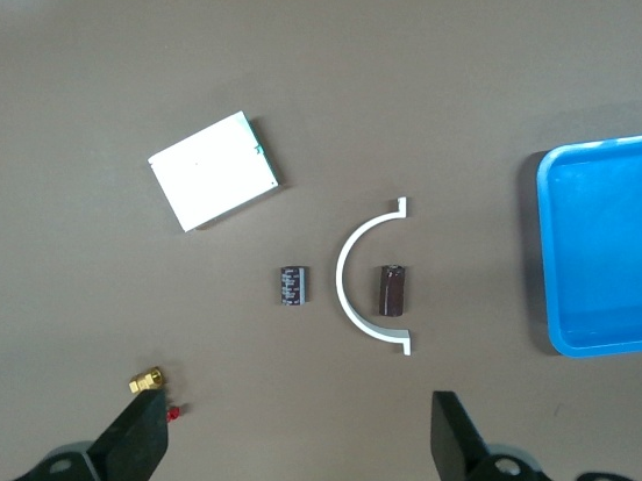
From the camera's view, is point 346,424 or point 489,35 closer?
point 489,35

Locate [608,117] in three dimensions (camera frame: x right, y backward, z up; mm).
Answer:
(356, -550, 152)

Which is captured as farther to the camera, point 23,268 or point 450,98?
point 23,268

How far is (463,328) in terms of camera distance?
585 millimetres

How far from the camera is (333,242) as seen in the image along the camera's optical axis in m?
0.583

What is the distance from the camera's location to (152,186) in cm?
58.7

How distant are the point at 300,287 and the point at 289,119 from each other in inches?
8.38

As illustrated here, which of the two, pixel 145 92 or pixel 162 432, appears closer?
pixel 162 432

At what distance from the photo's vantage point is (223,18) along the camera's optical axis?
56.2cm

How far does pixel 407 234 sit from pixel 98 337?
43.8 centimetres

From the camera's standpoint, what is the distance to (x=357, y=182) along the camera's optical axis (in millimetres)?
574

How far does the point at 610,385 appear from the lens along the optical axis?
582mm

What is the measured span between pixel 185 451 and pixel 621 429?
591 millimetres

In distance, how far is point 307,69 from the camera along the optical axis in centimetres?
56.3

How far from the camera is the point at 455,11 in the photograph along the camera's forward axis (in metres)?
0.547

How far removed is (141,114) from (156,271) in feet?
0.668

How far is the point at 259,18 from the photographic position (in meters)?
0.560

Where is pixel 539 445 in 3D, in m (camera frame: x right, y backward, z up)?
(0.293, -0.594, -0.276)

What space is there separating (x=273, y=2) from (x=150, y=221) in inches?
12.49

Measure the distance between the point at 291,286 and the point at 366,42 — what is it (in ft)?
1.038

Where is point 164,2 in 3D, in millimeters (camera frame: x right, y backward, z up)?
(-195, -564, 297)

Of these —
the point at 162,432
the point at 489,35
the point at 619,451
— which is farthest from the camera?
the point at 619,451

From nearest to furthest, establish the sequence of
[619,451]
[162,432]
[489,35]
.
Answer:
[162,432]
[489,35]
[619,451]
